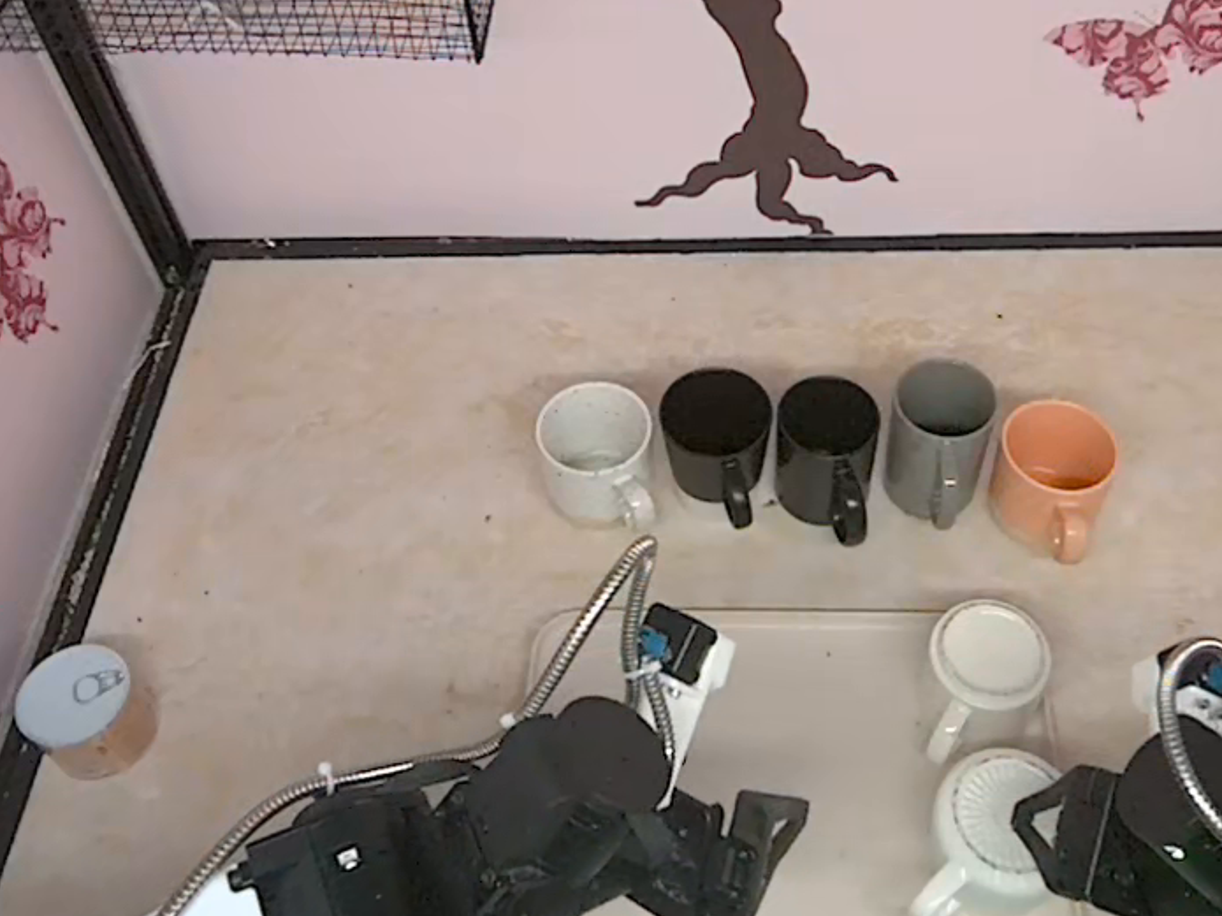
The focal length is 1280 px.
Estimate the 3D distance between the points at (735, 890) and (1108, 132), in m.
0.822
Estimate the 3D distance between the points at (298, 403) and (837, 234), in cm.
53.5
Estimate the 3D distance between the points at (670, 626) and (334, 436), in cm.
56.1
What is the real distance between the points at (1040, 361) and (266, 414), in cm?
68.7
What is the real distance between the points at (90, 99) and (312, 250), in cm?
25.0
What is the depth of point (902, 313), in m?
1.194
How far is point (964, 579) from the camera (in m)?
1.003
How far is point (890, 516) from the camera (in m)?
1.032
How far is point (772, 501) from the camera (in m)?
1.052
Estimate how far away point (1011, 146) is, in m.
1.221
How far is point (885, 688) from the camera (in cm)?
94.6
